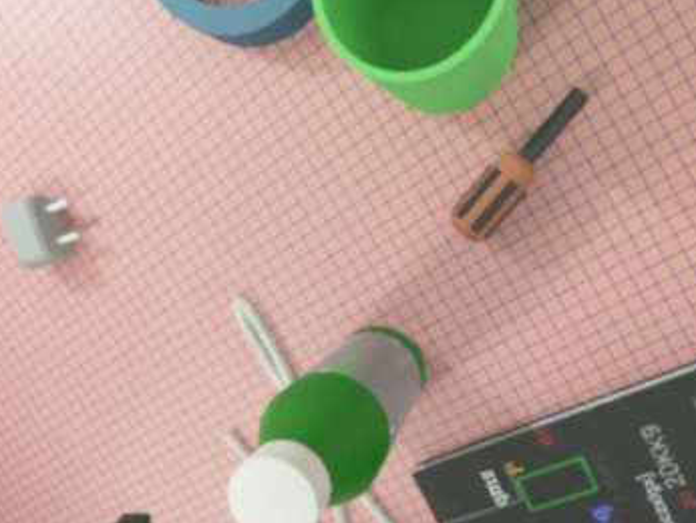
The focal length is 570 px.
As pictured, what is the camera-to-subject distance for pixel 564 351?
0.276m

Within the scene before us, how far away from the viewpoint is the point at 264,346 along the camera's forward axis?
32.2 centimetres

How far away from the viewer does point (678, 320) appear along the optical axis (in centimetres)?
25.9

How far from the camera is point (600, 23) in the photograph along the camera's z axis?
25.8 cm

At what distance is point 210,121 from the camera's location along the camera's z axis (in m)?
0.319

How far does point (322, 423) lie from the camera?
0.638ft

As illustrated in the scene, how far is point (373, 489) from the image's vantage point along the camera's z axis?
315 millimetres

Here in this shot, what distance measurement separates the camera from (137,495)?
0.364 m
